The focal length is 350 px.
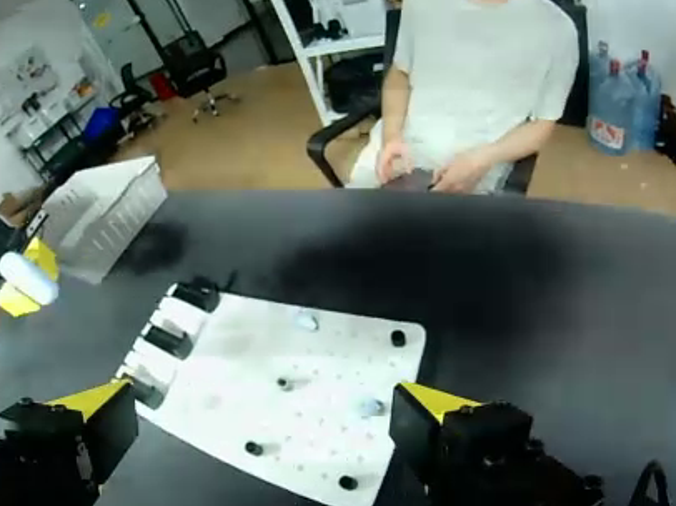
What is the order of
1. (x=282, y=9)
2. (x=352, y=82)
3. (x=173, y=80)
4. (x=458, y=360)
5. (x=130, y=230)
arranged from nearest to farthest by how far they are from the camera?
(x=458, y=360) < (x=130, y=230) < (x=282, y=9) < (x=352, y=82) < (x=173, y=80)

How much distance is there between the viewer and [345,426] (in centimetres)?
24.7

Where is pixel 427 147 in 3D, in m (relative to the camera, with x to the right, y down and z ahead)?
(0.216, -0.247, 0.791)

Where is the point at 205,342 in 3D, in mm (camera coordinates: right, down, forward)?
(-132, 91, 331)

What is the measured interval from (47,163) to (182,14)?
8.711 feet

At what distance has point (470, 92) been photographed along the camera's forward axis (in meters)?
0.72

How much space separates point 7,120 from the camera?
2676 millimetres

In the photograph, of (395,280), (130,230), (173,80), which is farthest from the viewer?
(173,80)

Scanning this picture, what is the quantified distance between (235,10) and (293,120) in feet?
8.40

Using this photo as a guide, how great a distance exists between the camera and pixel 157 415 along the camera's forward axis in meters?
0.28

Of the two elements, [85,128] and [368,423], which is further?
[85,128]

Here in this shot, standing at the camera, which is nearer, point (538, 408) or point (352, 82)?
point (538, 408)

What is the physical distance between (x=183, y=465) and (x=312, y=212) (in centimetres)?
32.3

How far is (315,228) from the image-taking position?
1.375 ft

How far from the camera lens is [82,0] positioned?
3101mm

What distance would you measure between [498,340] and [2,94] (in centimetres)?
519.1

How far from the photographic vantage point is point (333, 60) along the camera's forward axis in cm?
226.3

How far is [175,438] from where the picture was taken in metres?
0.27

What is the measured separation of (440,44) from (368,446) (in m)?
0.83

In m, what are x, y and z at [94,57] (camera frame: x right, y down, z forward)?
(-3.408, -2.987, 3.668)

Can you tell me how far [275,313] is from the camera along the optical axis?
0.34 m

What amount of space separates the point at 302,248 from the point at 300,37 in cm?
177.9
